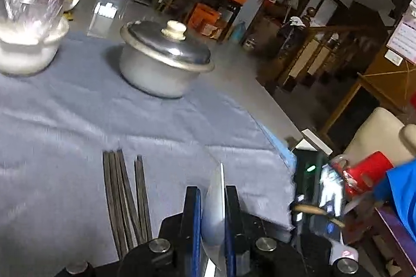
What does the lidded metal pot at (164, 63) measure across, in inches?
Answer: 7.9 inches
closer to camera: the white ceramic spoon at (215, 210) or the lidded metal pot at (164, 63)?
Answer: the white ceramic spoon
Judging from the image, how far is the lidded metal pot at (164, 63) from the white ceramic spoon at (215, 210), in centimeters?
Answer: 41.6 centimeters
